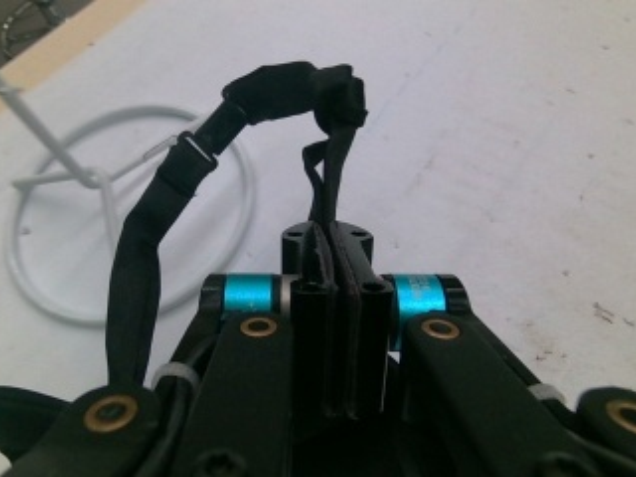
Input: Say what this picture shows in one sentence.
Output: A black gripper with blue accents holds a looped piece of black fabric above a pale surface, near a white wire object.
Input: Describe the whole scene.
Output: A black robotic gripper with bright blue cylindrical parts is closed around a black fabric item that arches up and hangs down to the left. Behind it is a pale, slightly marked surface with a white wire object that has a round ring. A tan edge runs across the top left corner.
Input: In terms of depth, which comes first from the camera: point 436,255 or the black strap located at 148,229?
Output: black strap located at 148,229
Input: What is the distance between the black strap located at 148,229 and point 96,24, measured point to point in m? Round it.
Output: 0.29
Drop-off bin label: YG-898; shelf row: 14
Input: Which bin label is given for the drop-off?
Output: The drop-off bin label is YG-898.
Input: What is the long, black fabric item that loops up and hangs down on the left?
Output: A black strap
